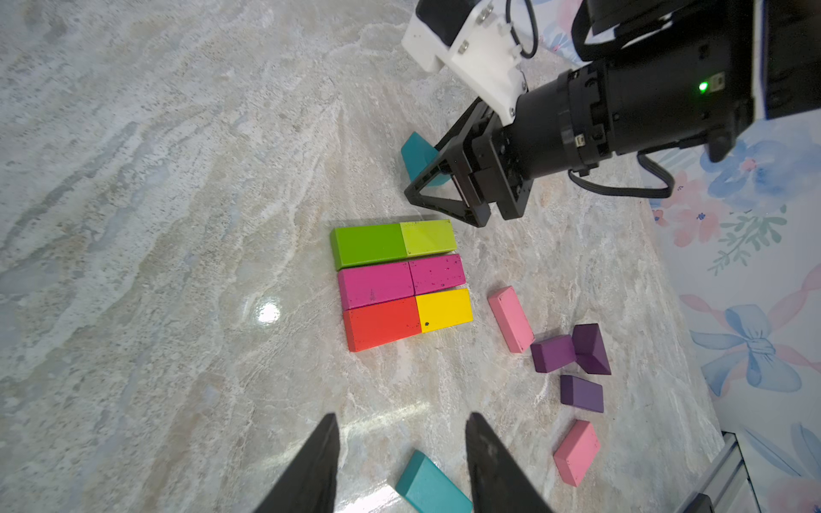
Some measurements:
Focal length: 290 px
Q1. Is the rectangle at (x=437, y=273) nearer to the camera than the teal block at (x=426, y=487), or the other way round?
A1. the teal block

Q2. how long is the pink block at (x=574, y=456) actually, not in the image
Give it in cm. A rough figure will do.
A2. approximately 6 centimetres

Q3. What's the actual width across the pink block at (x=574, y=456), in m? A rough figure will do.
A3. approximately 0.04 metres

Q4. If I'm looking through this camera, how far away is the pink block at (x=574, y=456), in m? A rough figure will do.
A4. approximately 0.30 metres

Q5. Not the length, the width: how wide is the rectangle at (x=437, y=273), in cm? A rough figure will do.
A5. approximately 3 centimetres

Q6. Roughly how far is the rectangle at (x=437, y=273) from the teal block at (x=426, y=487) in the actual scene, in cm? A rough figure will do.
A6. approximately 15 centimetres

